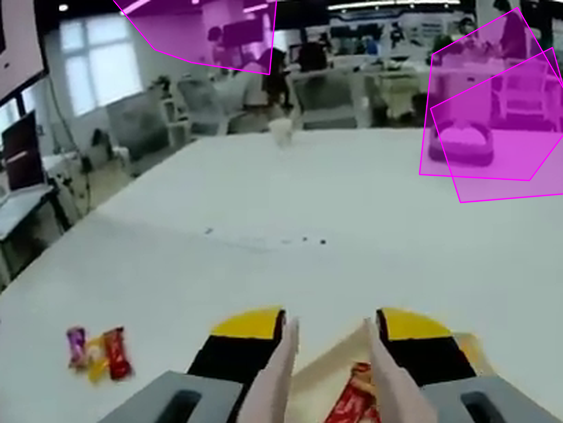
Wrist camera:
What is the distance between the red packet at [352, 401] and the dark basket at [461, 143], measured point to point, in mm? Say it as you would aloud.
Five hundred ninety-seven millimetres.
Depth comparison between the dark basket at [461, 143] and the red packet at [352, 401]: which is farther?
The dark basket.
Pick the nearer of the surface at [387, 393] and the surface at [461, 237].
The surface at [387, 393].
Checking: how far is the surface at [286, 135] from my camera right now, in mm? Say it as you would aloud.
Eight hundred sixty-nine millimetres.
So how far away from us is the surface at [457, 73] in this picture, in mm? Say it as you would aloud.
One thousand nine hundred sixty-three millimetres.
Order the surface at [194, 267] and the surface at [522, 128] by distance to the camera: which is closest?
The surface at [194, 267].
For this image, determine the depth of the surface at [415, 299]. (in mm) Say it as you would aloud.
Three hundred twenty-five millimetres.
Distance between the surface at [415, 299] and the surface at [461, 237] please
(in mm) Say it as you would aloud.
One hundred forty-seven millimetres.
